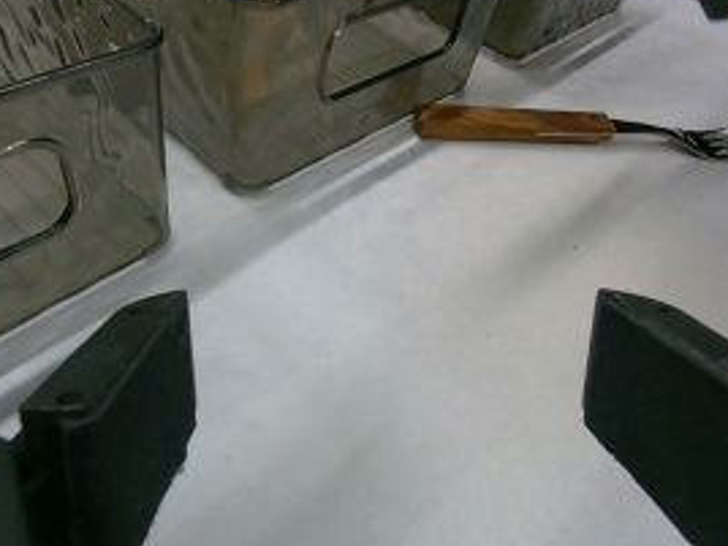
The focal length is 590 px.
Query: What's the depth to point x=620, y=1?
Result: About 40.5 cm
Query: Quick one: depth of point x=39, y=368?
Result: About 16.5 cm
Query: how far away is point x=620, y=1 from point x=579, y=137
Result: About 17.8 cm
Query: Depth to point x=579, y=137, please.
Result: About 29.0 cm
